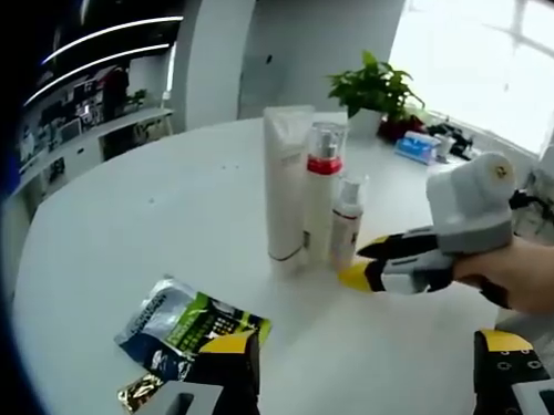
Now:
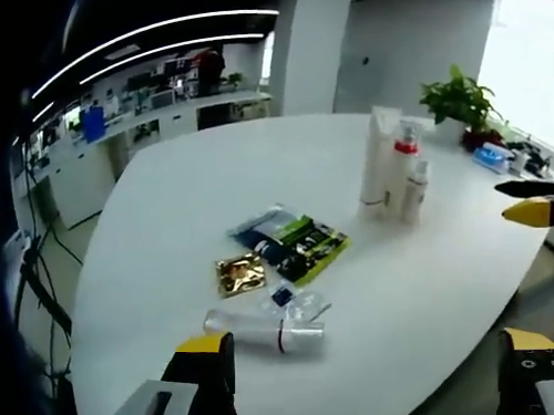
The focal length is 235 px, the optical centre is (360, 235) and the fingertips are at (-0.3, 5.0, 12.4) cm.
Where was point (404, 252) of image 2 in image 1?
[342, 317]
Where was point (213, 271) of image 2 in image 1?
[121, 408]
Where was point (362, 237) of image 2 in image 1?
[283, 311]
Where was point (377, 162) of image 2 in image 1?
[284, 195]
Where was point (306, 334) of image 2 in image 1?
out of view
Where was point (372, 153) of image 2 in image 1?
[275, 181]
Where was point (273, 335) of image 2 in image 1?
out of view
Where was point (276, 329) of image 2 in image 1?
out of view
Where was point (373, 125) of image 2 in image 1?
[270, 135]
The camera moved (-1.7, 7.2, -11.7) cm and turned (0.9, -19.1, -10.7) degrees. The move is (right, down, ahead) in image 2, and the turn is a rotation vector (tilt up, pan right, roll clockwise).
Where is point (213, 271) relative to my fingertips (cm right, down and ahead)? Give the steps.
In image 1: (121, 408)
Lens distortion: too large to triangulate
Depth by eye ≈ 26.1 cm
Right of the camera ≈ -19.3 cm
Down from the camera ≈ 4.8 cm
Offset = (right, down, depth) − fingertips = (-19.3, 4.8, 26.1) − (-0.3, 5.0, 12.4) = (-19.0, -0.2, 13.7) cm
Between the fingers? no
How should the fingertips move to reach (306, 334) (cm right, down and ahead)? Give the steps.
In image 1: out of view, so can't triangulate
Depth by eye ≈ 19.8 cm
Right of the camera ≈ -5.0 cm
Down from the camera ≈ 9.1 cm
Offset = (right, down, depth) − fingertips = (-5.0, 9.1, 19.8) − (-0.3, 5.0, 12.4) = (-4.7, 4.1, 7.4) cm
Between the fingers? no
